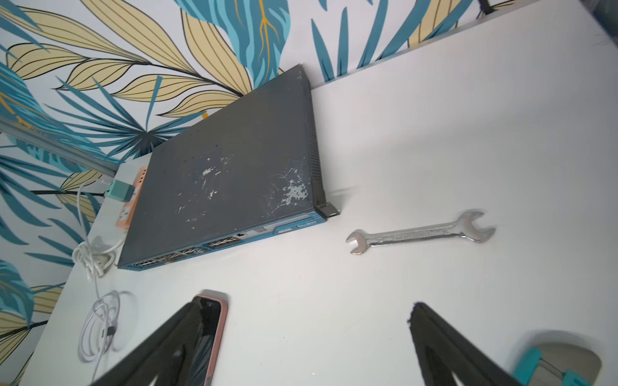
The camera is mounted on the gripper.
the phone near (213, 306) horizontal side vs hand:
Left.
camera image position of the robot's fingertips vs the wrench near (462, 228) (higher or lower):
Lower.
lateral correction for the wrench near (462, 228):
Right.
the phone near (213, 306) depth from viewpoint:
33.3 cm.
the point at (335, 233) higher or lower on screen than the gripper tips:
Higher.
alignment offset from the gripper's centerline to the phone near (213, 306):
Left: 14.1 cm; down: 21.0 cm.
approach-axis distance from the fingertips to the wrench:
12.6 cm.
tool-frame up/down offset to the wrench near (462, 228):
Down: 4.8 cm.
